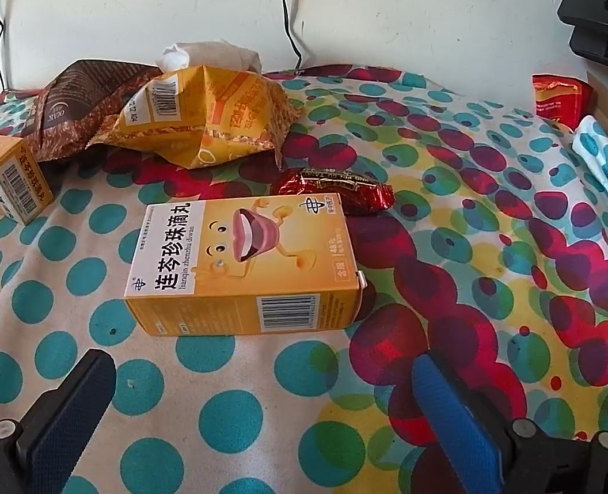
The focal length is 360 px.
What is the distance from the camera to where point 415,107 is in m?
0.260

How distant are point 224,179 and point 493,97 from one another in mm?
351

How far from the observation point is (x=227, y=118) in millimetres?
192

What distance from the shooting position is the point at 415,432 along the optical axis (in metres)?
0.110

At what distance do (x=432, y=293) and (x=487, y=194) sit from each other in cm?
8.8

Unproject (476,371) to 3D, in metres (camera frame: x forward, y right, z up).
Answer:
(0.124, 0.070, -0.049)

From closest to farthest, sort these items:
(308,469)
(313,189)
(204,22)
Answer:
1. (308,469)
2. (313,189)
3. (204,22)

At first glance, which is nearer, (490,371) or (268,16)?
(490,371)

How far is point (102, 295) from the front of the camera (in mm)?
146

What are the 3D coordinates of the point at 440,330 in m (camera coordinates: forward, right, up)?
(0.136, 0.057, -0.034)

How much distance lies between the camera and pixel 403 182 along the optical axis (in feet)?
0.644

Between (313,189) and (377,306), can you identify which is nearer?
(377,306)

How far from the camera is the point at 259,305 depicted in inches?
4.75

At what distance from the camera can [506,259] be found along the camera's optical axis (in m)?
0.161

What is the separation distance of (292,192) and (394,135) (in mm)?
97

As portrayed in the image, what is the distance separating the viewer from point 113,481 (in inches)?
3.68

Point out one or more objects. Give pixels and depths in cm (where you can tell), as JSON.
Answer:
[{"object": "brown snack bag", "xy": [81, 101]}, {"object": "red wrapper", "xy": [334, 193]}, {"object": "large yellow medicine box", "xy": [242, 268], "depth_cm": 12.3}, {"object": "yellow snack bag", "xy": [208, 113], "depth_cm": 19.3}, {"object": "spotted tablecloth", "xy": [208, 406], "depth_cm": 11.6}, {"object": "small yellow box", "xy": [3, 179], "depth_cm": 15.2}]

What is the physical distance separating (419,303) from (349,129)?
0.136 m
